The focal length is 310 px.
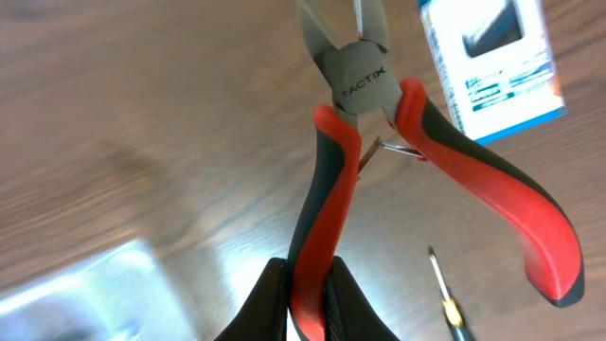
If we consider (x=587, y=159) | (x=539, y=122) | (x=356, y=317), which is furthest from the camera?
(x=587, y=159)

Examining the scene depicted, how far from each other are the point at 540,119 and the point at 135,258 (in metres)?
0.389

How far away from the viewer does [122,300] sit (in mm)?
316

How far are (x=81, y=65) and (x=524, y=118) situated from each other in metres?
0.384

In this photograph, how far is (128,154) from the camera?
0.287m

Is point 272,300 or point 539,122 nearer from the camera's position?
point 272,300

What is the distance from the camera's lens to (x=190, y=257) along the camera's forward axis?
0.305m

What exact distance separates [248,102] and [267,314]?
235 mm

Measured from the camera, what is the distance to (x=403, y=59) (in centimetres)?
26.5

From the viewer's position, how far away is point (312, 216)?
8.9 cm

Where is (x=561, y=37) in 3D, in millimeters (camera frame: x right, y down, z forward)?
(221, -112, 258)

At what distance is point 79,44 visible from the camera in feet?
0.884

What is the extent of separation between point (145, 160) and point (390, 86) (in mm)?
263

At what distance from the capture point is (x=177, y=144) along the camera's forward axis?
28.4 centimetres

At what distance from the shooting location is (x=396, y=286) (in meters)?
0.306

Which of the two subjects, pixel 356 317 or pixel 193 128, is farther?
pixel 193 128

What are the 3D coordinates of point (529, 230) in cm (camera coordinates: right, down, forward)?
(6.8, 1.8, 9.0)

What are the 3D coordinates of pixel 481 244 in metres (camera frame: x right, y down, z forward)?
(0.175, 0.073, 0.295)

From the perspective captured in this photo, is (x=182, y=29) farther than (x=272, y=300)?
Yes

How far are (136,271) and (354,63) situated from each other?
316 millimetres

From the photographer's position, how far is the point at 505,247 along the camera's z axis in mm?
295

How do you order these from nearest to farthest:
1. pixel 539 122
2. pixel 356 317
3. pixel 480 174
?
pixel 356 317, pixel 480 174, pixel 539 122

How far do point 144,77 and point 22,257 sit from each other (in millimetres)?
227
